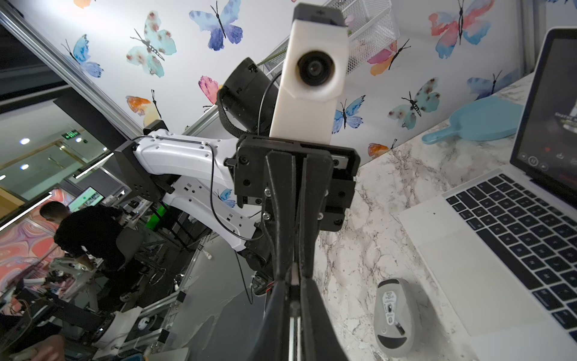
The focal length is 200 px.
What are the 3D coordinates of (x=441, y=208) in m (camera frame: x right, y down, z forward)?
(0.298, 0.054, 0.398)

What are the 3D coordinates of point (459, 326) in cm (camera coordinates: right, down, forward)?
(23.6, 19.2, 28.2)

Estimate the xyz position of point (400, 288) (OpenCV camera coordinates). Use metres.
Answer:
(0.175, 0.161, 0.321)

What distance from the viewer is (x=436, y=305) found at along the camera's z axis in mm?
313

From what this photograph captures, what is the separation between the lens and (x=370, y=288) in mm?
388

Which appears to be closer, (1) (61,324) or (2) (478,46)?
(2) (478,46)

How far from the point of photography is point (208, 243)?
0.95 metres

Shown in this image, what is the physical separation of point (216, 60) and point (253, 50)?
11.0 cm

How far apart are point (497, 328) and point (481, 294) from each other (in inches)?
1.58

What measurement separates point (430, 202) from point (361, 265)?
189 millimetres

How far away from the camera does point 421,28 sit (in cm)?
51.6

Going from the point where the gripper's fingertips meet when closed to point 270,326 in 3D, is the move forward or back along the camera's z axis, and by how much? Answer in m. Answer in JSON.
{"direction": "back", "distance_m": 0.028}

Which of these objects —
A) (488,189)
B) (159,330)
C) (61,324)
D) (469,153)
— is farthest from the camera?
(61,324)

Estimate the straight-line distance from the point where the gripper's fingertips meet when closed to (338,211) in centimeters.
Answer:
9.0

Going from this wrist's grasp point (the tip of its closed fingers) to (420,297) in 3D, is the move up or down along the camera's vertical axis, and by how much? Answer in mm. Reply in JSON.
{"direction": "down", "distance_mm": 131}

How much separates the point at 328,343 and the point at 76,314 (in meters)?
1.09

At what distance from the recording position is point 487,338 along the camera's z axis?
255mm

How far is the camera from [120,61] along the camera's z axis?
1.831 ft

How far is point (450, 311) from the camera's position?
11.74 inches

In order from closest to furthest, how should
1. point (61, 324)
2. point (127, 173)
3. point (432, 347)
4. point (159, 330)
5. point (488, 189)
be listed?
1. point (432, 347)
2. point (127, 173)
3. point (488, 189)
4. point (159, 330)
5. point (61, 324)

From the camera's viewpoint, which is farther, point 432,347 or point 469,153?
point 469,153

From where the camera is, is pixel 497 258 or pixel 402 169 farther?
pixel 402 169

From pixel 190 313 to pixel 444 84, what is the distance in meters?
1.03

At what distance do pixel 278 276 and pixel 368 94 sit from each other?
63.0 centimetres

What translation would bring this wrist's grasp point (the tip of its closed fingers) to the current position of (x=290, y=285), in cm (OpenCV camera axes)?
(0.0, -0.7, -0.5)

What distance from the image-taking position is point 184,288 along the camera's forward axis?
2.637 ft

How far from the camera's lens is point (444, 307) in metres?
0.31
